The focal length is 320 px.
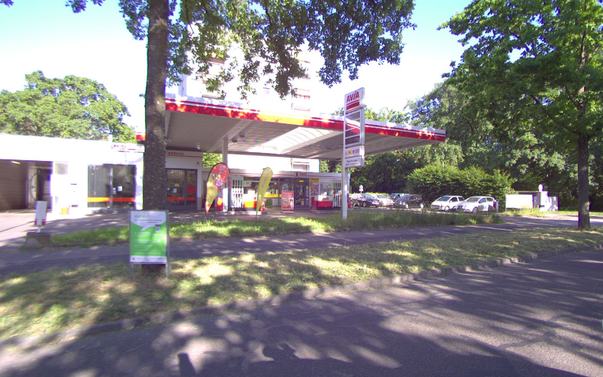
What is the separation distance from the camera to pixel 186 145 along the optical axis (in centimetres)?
2518

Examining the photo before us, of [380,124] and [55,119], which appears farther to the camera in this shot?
[55,119]

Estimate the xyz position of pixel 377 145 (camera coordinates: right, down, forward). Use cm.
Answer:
(585, -317, 2442)

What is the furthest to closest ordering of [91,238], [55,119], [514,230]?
[55,119], [514,230], [91,238]

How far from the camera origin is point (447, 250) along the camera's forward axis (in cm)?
893

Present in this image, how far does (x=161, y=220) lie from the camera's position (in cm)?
552

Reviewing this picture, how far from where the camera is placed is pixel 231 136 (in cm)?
2112

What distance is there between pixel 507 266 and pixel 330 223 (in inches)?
288

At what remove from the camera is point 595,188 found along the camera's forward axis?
130 feet

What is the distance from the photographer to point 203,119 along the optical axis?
16.4 m

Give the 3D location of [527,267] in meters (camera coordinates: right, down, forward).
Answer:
(5.31, 1.78, 7.40)

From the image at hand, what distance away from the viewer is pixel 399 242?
9.88 m

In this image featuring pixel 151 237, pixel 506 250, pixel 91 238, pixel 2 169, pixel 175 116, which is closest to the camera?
pixel 151 237

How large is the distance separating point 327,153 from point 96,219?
19.2m

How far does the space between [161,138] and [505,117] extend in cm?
1926

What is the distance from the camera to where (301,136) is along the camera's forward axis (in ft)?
78.8

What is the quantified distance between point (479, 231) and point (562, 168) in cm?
3017

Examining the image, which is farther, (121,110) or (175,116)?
(121,110)

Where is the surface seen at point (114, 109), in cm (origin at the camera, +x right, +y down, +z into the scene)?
(-2537, -1033, 4402)

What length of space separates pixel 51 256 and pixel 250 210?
13.3 metres

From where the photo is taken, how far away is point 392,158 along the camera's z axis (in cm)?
6489

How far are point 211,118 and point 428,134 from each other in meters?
12.9

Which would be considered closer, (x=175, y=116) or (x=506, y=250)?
(x=506, y=250)
